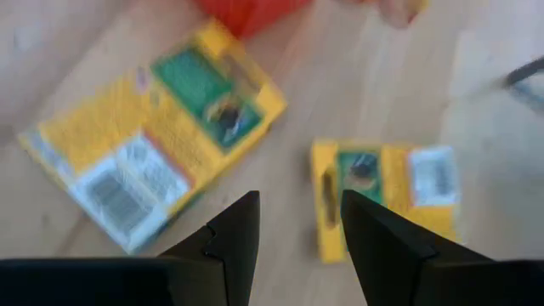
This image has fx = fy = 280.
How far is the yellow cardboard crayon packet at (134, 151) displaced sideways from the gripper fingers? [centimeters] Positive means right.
-7.8
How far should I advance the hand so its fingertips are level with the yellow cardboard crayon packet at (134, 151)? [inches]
1.2
